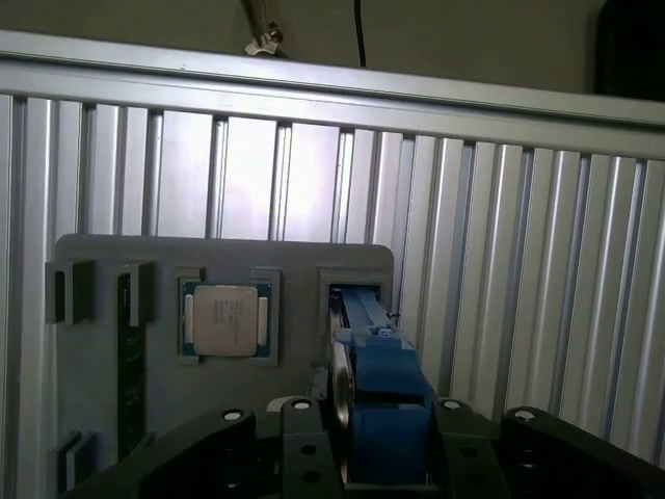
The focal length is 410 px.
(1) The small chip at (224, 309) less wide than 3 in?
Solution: Yes.
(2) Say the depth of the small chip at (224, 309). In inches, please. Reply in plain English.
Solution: I'd estimate 9.5 in.
